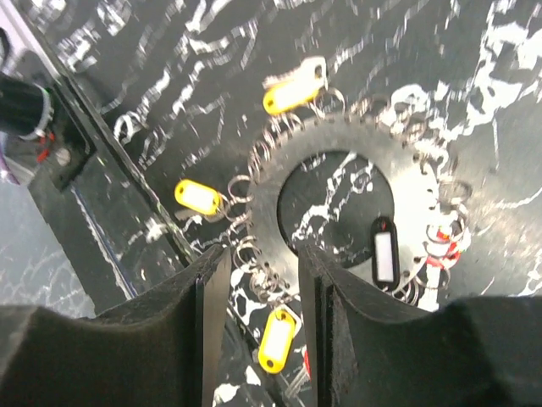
Question: If only the gripper can be moved, which way, right or left, should it go in the camera image to line up with the yellow tag located at (195, 195)?
Answer: left

Question: If you rotated this photo by 180 degrees, would the key located at (303, 376) be the lower of the two, compared with the yellow tag located at (195, 195)?
Answer: no

Question: With zero at the image's left edge, would a horizontal ruler reading at the yellow tag located at (195, 195) exceed one at the key located at (303, 376)?
Answer: no

Question: Sliding a ruler held flat across the picture from its bottom edge upward, which of the yellow tag located at (195, 195) or the key located at (303, 376) does the ruler reach first?
Answer: the key

